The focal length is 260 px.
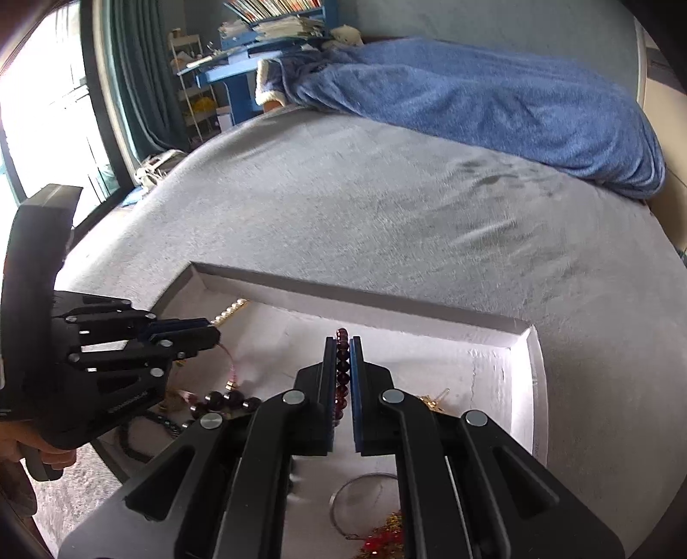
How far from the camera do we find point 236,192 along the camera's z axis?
385 mm

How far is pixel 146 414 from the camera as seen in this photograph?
0.15 metres

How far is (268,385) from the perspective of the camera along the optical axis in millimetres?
175

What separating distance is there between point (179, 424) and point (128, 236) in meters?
0.33

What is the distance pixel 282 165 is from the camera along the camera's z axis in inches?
17.61

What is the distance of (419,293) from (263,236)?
0.19m

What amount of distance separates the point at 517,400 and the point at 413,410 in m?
0.13

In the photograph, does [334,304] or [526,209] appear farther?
[526,209]

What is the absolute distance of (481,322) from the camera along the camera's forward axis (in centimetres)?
16.4

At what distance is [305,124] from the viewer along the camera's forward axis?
0.65 metres

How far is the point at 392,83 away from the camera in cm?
62.3

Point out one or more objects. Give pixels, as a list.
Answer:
- bright window [39,108]
- dark red bead bracelet [342,370]

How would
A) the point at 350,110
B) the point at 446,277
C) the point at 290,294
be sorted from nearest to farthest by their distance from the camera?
the point at 290,294, the point at 446,277, the point at 350,110

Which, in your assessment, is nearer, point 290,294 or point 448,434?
point 448,434

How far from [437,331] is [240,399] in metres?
0.15

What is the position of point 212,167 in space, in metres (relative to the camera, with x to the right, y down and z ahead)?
(-0.261, -0.235, 0.459)

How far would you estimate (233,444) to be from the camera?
60 mm

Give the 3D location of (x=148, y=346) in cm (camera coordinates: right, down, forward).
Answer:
(-11.5, 3.8, 12.4)
